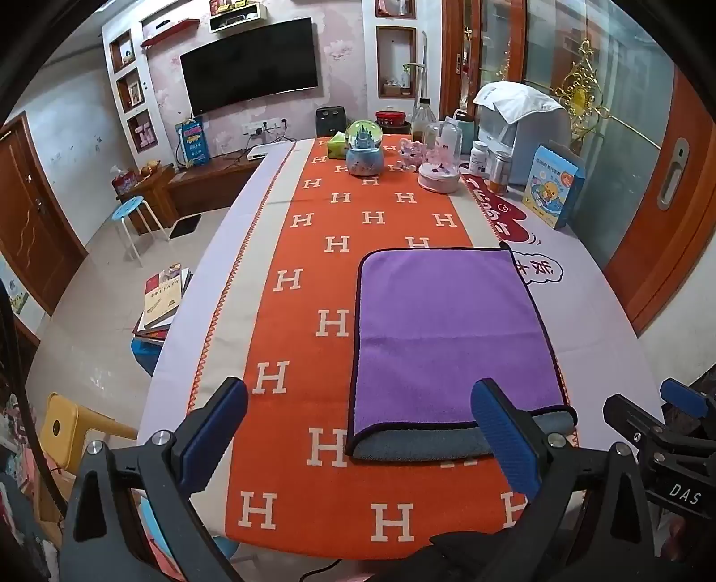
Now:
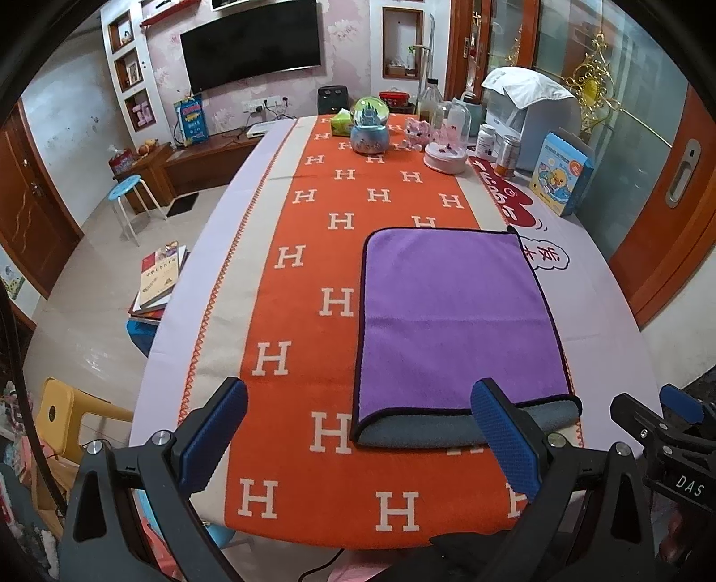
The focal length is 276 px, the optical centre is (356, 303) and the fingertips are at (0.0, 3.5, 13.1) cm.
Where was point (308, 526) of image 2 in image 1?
[306, 537]
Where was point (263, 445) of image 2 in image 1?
[262, 459]
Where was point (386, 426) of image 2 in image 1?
[380, 440]
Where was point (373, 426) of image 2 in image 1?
[367, 441]
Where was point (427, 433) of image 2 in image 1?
[420, 446]
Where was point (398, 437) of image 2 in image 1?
[391, 450]
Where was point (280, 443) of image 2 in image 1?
[279, 458]
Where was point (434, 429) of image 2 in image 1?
[427, 442]
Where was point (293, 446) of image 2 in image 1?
[291, 460]
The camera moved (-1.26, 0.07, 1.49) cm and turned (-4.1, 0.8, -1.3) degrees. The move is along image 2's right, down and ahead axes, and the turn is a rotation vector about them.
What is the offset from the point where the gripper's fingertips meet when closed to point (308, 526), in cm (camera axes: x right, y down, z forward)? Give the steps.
Same point in image 1: (306, 537)
Lens distortion: too large to triangulate
Depth by eye ≈ 21.3 cm
Right of the camera ≈ -5.0 cm
Down from the camera ≈ 23.2 cm
Offset = (right, down, depth) - fingertips = (-5.0, 23.2, 21.3) - (0.0, 3.5, 13.1) = (-5.0, 19.7, 8.2) cm
Between the fingers? no
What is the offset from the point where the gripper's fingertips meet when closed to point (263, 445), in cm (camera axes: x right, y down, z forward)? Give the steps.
Same point in image 1: (262, 459)
Lens distortion: too large to triangulate
Depth by eye ≈ 26.6 cm
Right of the camera ≈ -10.4 cm
Down from the camera ≈ 15.8 cm
Offset = (right, down, depth) - fingertips = (-10.4, 15.8, 26.6) - (0.0, 3.5, 13.1) = (-10.4, 12.3, 13.5) cm
Between the fingers? no
